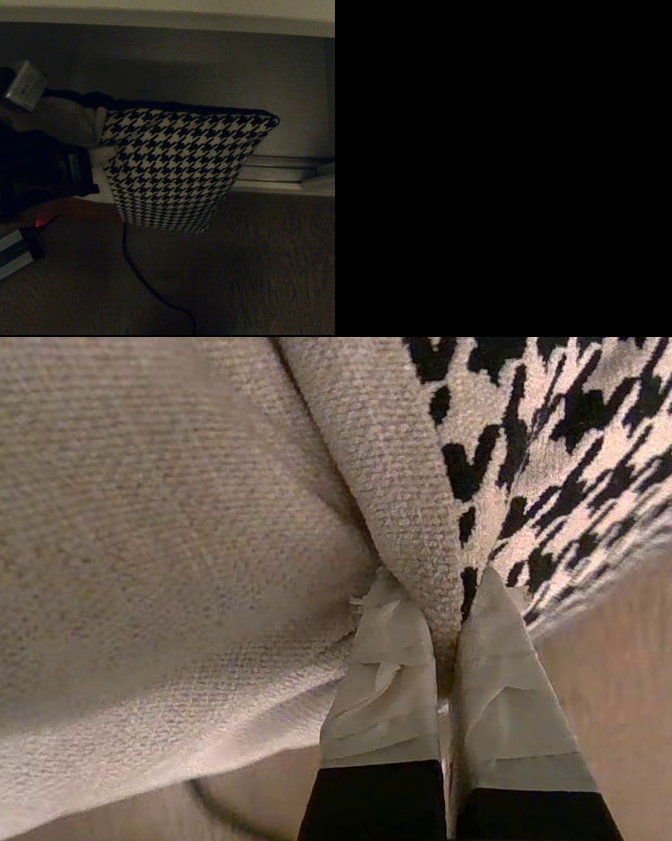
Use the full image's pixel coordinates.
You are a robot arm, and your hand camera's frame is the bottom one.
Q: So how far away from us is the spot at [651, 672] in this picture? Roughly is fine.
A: 0.74 m or so.
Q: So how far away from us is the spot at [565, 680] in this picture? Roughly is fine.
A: 0.67 m or so.
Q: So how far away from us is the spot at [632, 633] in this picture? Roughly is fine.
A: 0.72 m or so.
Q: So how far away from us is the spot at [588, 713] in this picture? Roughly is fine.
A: 0.69 m or so.
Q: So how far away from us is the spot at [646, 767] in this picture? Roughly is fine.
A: 0.74 m or so.
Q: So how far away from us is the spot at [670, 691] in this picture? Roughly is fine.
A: 0.76 m or so.
